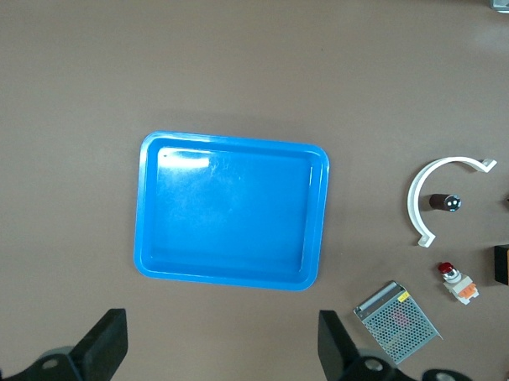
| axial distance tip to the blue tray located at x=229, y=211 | 447 mm |
